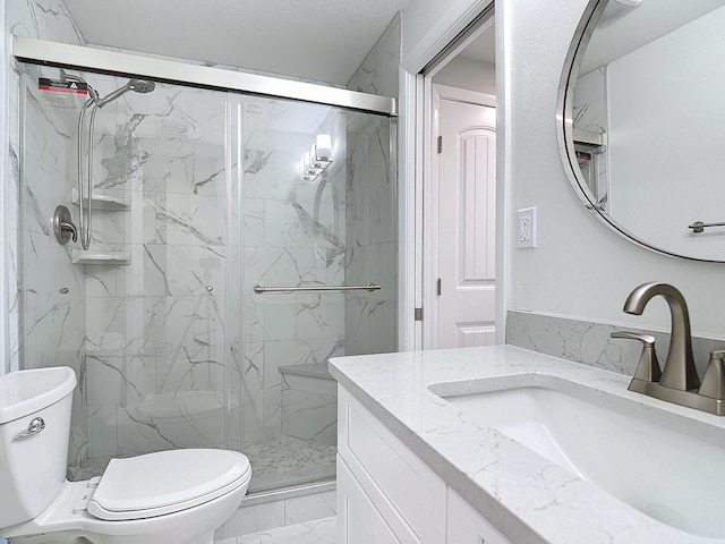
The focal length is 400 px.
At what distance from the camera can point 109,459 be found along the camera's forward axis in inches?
68.6

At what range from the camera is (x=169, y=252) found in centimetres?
185

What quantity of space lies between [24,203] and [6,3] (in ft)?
2.30

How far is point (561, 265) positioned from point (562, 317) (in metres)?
0.13

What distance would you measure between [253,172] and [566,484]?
184 cm

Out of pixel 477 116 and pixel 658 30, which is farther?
pixel 477 116

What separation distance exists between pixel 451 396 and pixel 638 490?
1.01 ft

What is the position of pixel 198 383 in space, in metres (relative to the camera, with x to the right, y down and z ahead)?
(-0.76, 0.52, 1.89)

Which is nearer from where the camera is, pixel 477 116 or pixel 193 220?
pixel 193 220

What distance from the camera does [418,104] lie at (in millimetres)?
1937

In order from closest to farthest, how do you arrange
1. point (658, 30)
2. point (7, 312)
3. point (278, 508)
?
point (658, 30), point (7, 312), point (278, 508)

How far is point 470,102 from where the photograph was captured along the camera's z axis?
217cm

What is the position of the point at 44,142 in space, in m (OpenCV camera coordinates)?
(-1.26, -0.52, 1.61)

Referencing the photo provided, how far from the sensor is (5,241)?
1434mm

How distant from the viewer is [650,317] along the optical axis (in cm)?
80

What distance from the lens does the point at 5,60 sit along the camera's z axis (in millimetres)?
1440

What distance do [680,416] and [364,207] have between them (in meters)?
1.73

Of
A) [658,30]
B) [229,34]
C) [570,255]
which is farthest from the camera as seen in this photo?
[229,34]

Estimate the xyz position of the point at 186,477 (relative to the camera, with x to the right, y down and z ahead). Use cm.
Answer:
(-57, 67, 131)

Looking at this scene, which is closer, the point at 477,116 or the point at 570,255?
the point at 570,255

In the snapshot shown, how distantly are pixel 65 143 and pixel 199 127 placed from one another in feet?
1.77

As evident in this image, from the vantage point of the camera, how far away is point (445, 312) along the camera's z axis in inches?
82.0

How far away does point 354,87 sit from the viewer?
8.70 ft
